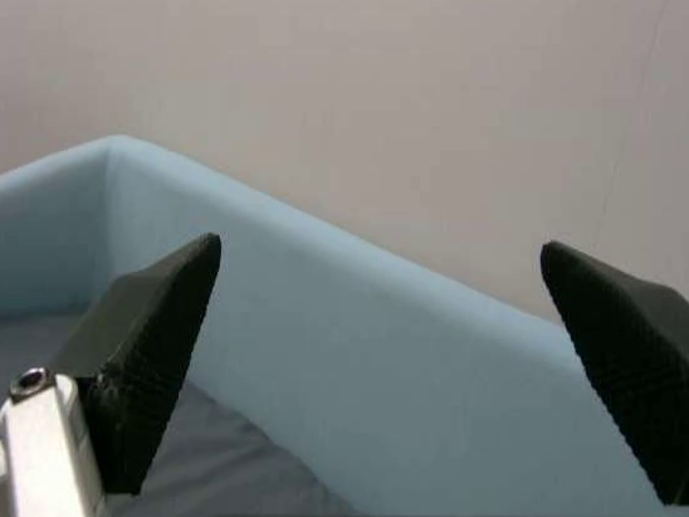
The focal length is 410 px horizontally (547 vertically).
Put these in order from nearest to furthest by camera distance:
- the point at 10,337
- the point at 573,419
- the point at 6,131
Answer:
1. the point at 573,419
2. the point at 10,337
3. the point at 6,131

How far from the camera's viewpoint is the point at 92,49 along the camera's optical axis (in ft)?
4.150

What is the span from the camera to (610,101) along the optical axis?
0.727m

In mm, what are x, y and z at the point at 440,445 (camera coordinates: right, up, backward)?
(180, -263, -765)

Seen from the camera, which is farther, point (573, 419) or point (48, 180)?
point (48, 180)

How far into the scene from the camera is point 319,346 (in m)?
0.859

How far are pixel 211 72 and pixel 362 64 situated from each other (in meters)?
0.436

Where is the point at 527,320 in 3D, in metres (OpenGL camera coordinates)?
(0.311, -0.078, -0.690)

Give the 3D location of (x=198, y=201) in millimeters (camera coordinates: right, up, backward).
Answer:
(-357, 103, -994)

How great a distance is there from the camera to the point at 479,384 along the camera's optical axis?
28.40 inches

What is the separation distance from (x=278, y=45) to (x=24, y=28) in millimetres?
1040

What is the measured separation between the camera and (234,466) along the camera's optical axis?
2.553 ft

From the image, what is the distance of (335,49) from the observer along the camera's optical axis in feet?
3.055

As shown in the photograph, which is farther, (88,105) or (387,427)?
(88,105)

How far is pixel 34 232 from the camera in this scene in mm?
1054

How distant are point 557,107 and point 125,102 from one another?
3.864 feet

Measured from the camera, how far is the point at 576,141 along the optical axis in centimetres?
75.7

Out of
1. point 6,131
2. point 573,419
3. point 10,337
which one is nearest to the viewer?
point 573,419

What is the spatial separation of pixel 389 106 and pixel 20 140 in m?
1.413

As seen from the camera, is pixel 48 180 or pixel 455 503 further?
pixel 48 180

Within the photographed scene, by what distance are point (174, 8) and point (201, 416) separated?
81.9cm

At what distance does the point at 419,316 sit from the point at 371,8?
0.511 meters

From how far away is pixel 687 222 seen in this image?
0.697 metres
